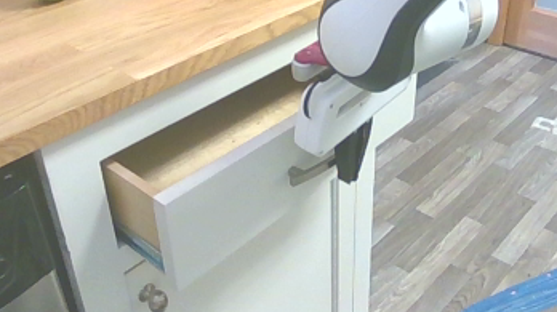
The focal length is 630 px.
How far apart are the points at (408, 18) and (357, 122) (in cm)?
24.3
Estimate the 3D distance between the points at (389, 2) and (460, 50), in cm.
10.5
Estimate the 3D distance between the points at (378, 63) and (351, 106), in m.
0.179
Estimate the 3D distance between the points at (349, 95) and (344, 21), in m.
0.161
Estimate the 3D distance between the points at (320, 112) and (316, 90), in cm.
2.4
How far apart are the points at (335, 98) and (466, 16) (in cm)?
16.7
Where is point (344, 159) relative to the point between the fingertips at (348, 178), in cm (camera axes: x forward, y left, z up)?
-3.2, 0.6, 2.8
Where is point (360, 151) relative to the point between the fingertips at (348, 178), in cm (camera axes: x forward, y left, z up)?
-2.6, -1.4, 3.7
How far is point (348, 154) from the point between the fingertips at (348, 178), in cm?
5.4
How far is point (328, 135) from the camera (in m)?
0.666
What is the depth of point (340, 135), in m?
0.688
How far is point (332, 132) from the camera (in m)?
0.670
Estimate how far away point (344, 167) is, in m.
0.772
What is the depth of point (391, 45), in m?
0.502
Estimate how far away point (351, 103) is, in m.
0.687
